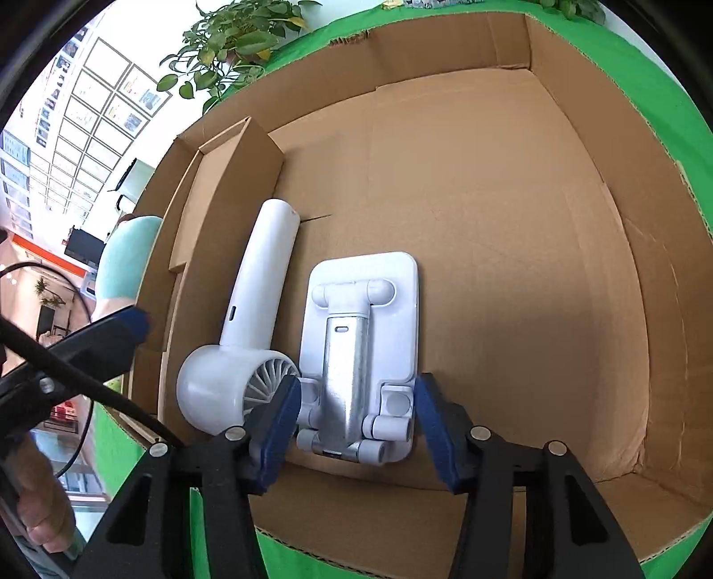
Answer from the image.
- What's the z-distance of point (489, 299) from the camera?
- I'd estimate 0.128 m.
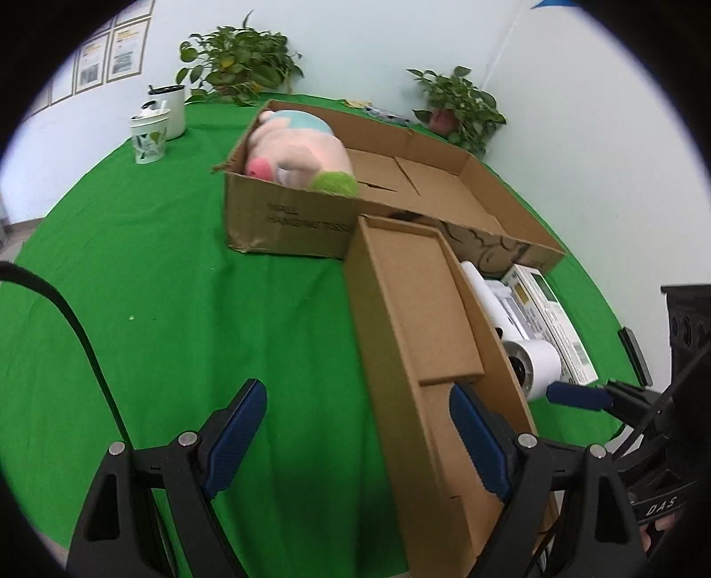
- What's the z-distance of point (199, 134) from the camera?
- I'd estimate 0.393 m.
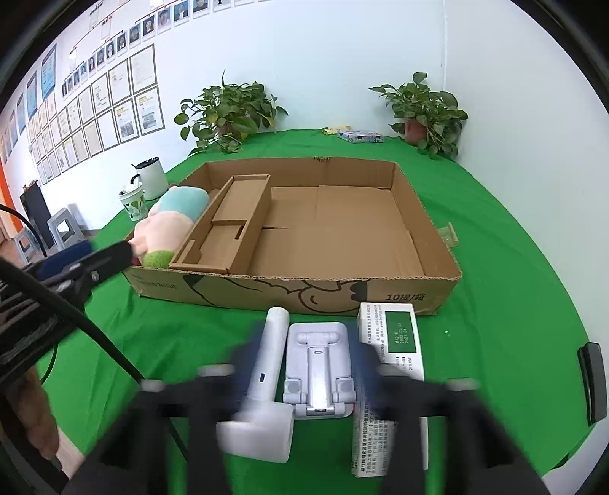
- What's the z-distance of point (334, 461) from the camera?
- I'd estimate 0.157 m.
